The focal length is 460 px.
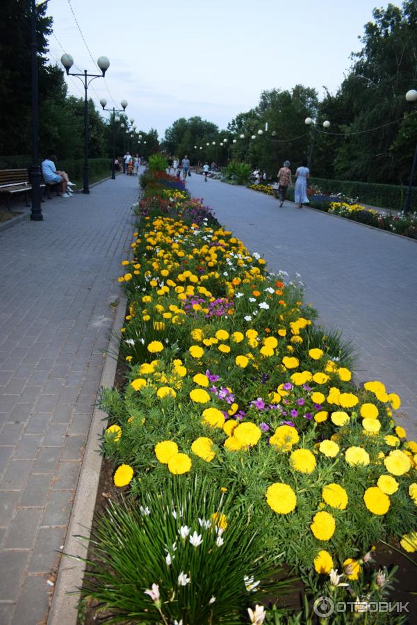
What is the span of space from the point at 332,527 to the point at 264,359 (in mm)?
1650

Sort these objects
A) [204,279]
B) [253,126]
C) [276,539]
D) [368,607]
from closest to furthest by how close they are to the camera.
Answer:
[368,607] → [276,539] → [204,279] → [253,126]

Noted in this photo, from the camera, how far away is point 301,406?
286cm

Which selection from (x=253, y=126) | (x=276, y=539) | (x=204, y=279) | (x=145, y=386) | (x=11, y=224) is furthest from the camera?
(x=253, y=126)

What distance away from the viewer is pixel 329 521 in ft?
5.79

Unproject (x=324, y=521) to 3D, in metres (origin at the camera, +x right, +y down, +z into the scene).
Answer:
(0.45, 0.81, 1.76)

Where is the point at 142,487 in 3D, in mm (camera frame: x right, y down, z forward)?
(-308, 821, 2135)

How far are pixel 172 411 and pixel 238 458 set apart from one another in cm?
58

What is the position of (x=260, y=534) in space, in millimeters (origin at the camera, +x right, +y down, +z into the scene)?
(213, 915, 1872)

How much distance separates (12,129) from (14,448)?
62.0 ft

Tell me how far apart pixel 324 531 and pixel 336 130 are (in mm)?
45540

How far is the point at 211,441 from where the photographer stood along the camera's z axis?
2.21m

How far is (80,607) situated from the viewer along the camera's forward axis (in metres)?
1.84

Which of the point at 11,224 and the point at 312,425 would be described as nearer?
the point at 312,425

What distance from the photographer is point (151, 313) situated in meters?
3.88

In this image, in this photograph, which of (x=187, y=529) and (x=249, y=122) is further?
(x=249, y=122)

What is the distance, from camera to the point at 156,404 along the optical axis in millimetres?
2646

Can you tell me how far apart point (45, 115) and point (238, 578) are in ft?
79.2

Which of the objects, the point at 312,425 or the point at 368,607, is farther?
the point at 312,425

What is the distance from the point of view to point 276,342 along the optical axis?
10.8 feet

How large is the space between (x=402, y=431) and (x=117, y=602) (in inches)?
63.8

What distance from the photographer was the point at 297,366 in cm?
328

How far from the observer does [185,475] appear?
85.6 inches
